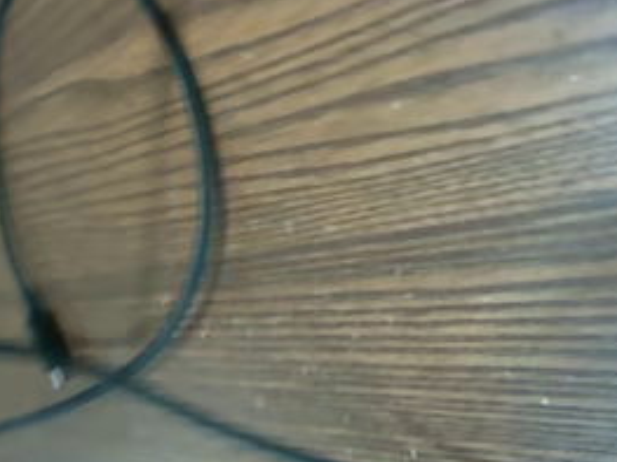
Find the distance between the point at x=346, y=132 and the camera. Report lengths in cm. It's about 19.4 cm away.
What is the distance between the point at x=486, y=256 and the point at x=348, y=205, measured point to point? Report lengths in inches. Roughly 1.5 in in a straight line.
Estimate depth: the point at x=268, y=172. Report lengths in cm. Roughly 21.2 cm from the viewpoint.
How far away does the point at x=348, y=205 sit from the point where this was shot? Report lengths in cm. The camera is 19.8 cm from the point at x=348, y=205.
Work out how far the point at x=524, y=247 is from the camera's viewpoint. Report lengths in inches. I'd say 6.8 in.
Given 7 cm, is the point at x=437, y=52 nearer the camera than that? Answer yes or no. no
